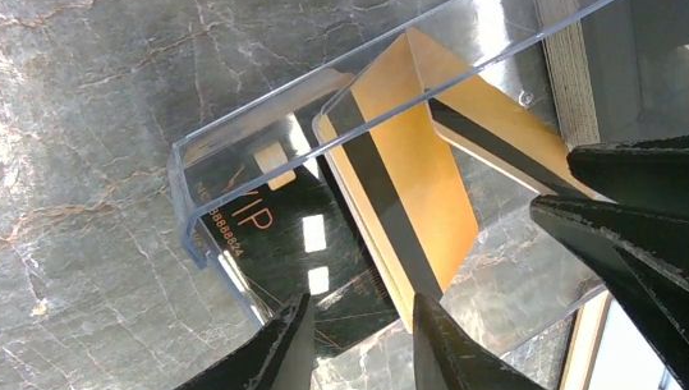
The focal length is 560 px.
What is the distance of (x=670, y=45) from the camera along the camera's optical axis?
7.87 inches

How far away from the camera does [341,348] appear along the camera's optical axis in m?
0.196

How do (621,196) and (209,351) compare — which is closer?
(621,196)

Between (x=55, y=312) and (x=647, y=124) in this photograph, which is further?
(x=647, y=124)

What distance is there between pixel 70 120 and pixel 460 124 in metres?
0.115

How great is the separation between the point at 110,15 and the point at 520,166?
0.131 meters

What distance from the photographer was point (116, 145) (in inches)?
6.71

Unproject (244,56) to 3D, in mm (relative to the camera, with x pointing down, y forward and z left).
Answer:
(-42, 175, 30)

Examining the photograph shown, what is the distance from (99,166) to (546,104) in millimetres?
165

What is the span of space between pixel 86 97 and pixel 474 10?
12.1 cm

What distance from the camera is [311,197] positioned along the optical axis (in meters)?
0.168

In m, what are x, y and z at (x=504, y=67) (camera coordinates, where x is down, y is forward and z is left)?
(-0.047, 0.208, -0.060)

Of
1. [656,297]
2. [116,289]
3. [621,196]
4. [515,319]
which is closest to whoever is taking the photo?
[656,297]

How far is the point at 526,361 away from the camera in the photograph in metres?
0.271

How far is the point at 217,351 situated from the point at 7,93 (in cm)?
10.9

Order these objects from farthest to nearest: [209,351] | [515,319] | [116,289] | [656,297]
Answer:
[515,319] → [209,351] → [116,289] → [656,297]

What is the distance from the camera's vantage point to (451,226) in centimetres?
19.6

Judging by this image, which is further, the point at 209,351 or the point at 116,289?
the point at 209,351

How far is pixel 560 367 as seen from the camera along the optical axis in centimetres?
28.4

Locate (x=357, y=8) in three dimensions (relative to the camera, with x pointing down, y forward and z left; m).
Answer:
(-0.059, 0.182, -0.004)

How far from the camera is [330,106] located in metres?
0.161

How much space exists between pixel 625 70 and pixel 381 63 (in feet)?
0.312

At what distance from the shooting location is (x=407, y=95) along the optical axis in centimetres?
15.4
